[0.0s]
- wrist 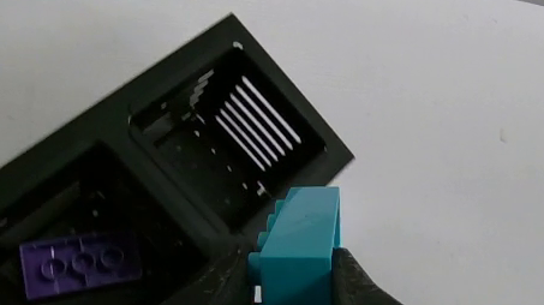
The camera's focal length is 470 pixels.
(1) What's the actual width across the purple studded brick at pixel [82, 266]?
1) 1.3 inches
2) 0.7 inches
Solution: 1
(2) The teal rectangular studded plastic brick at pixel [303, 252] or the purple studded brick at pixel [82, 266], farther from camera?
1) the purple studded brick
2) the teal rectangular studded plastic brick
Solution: 1
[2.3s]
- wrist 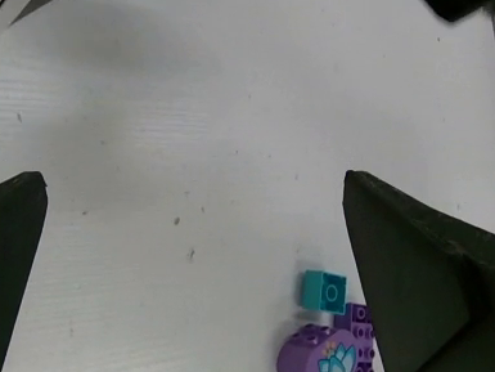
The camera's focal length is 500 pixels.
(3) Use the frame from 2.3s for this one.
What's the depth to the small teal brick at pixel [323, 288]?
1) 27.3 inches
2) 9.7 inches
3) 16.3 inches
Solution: 3
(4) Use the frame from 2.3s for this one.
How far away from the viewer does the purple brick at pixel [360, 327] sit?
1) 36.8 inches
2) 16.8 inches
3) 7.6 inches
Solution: 2
